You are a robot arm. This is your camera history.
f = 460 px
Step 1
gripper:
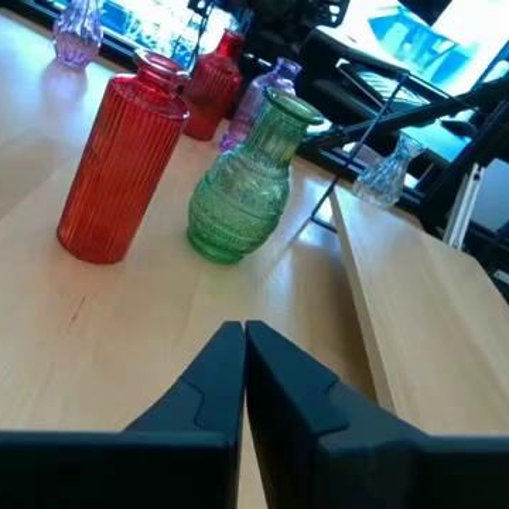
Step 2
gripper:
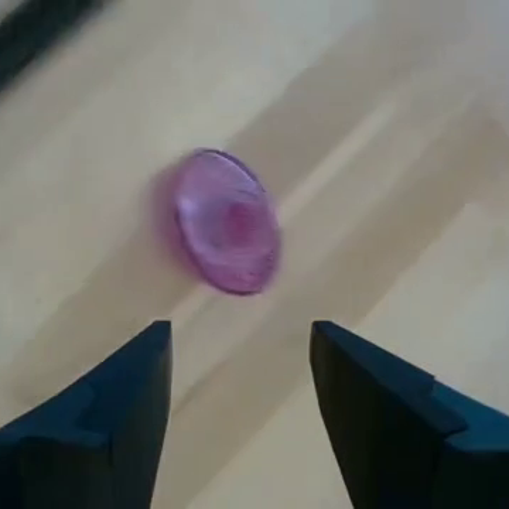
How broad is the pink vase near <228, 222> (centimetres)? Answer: ~4.2 cm
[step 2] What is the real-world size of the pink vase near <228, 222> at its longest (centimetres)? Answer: ~6.4 cm
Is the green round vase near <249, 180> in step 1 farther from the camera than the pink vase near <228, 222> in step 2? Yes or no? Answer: yes
